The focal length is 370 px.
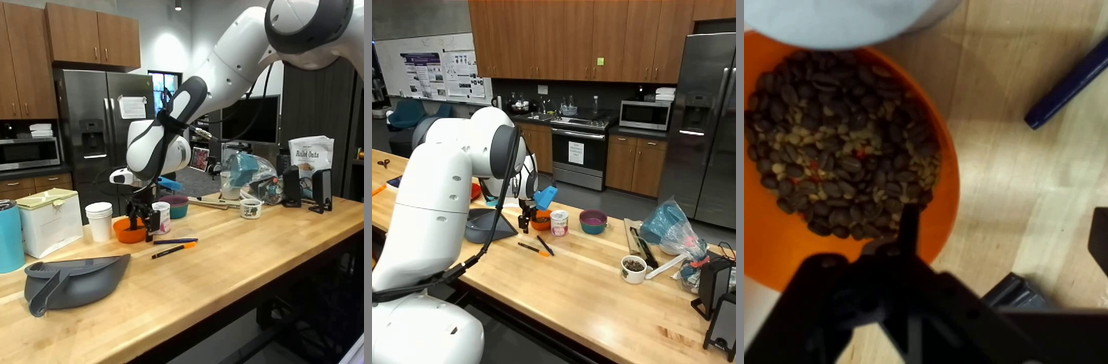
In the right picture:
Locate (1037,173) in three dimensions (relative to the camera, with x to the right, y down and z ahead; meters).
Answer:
(0.058, -0.004, 0.190)

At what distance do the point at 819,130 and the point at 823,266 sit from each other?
0.298 feet

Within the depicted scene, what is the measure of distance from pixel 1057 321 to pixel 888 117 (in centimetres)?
11.5

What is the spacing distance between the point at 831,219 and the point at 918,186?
0.167 feet

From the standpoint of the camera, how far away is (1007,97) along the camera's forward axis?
0.178 meters

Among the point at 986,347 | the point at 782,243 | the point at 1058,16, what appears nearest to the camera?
the point at 986,347

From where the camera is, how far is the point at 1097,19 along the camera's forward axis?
0.523 feet

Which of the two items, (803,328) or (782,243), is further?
(782,243)

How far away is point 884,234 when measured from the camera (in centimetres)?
19.6

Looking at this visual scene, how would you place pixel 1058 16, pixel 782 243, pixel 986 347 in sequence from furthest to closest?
pixel 782 243 → pixel 1058 16 → pixel 986 347

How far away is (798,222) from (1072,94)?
0.152 meters

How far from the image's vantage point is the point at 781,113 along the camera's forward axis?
0.181m

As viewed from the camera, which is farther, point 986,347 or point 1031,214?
point 1031,214

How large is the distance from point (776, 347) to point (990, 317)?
0.152 feet

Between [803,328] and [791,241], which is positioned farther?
[791,241]

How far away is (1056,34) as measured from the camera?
16.4 cm

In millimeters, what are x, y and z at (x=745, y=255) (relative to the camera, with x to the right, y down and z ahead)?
(-82, 34, 172)

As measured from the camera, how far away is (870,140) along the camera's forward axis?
179 millimetres

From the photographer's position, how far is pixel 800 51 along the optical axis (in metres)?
0.170

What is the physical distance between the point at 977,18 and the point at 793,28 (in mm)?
96

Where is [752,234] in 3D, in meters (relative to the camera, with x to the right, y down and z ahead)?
(-0.082, 0.025, 0.180)

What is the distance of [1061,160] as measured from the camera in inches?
7.30

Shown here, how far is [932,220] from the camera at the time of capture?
0.566ft
